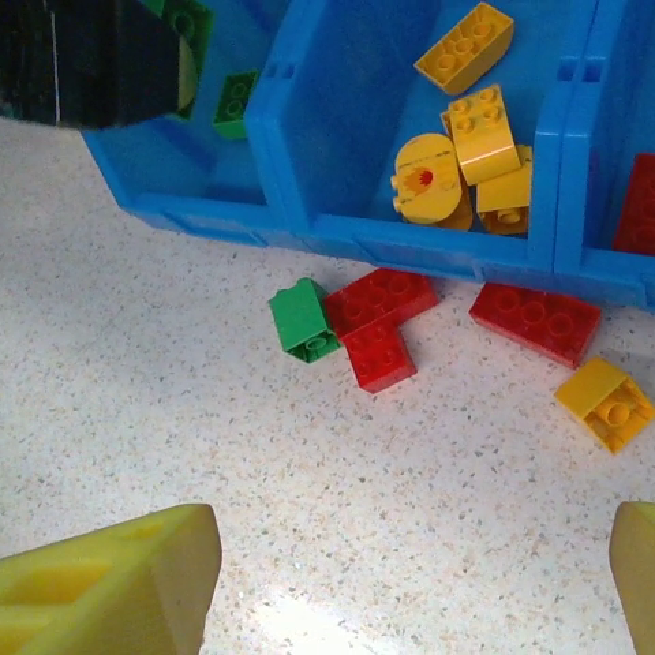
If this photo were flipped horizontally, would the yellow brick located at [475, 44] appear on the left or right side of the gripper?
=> left
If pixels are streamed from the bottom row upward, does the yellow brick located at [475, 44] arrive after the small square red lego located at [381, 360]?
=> yes
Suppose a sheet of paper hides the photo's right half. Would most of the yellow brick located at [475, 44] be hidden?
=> yes
